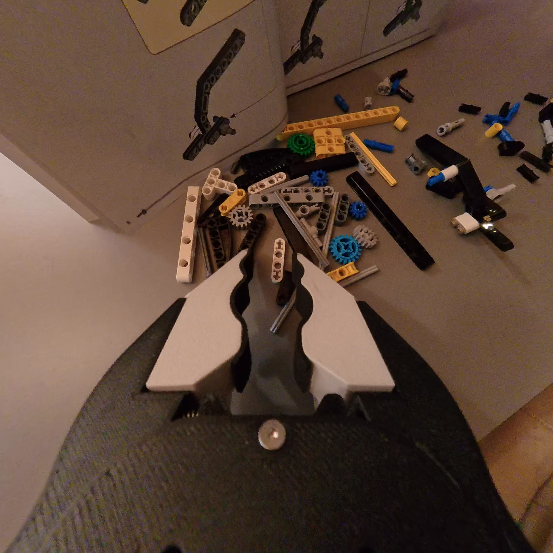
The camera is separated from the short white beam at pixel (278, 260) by 158 millimetres.
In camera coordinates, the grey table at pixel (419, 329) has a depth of 153 millimetres.
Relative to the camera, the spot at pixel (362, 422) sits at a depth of 52 millimetres.
